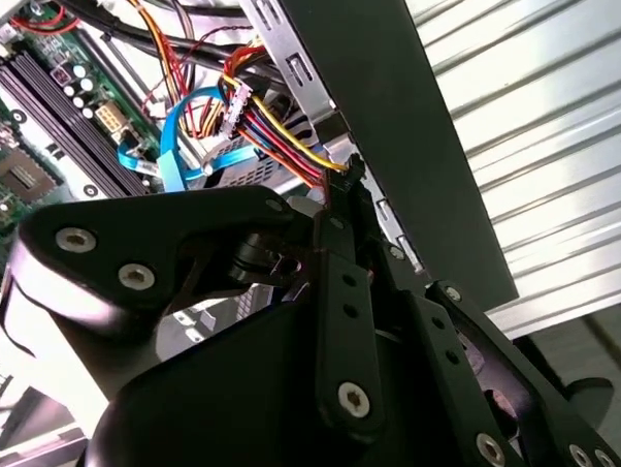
depth to the spot at column 391, row 434 (centimeters):
7
the spot at column 279, row 424 depth estimate (centimeters):
6
Euclidean the spot at column 391, row 434–the spot at column 279, row 424 (centimeters):
2
the spot at column 235, row 147 rearward offset from the spot at column 369, row 120 (centimeters):
12
the spot at column 478, row 411 depth value (centimeters):
7
the spot at column 439, row 173 depth (from camera) (centimeters):
17
